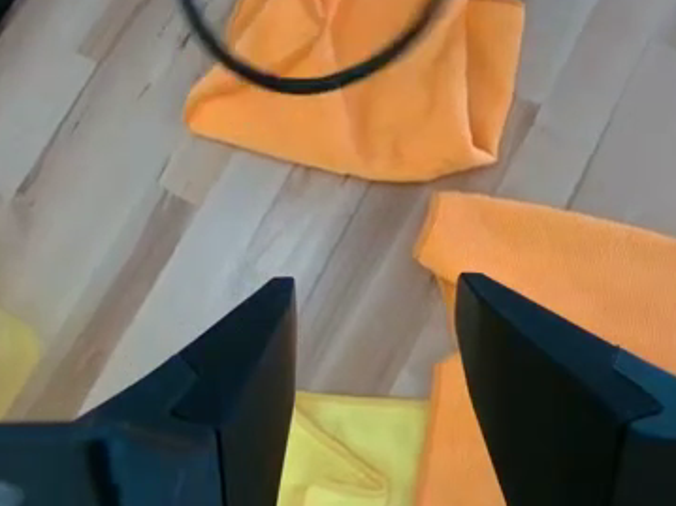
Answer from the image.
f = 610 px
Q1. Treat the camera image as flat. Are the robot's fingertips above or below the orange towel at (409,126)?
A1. Below.

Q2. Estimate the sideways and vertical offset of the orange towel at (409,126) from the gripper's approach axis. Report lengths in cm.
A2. 5.2 cm right and 4.2 cm down.

